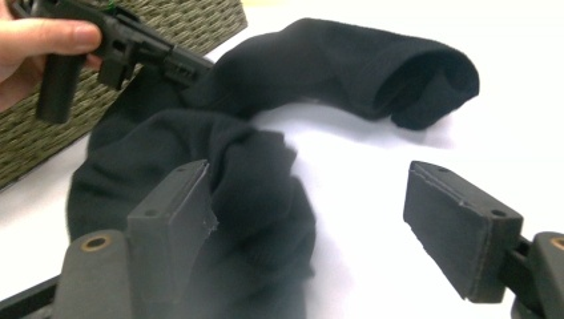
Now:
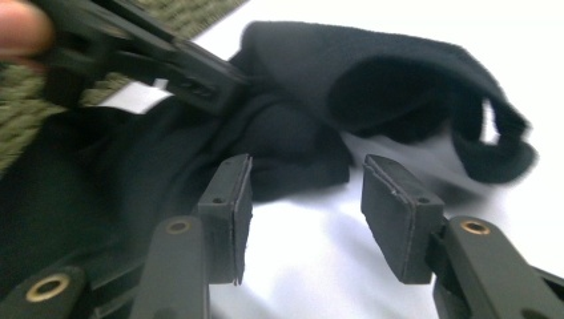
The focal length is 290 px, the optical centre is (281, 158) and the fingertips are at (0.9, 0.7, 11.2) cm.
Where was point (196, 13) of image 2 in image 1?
[213, 35]
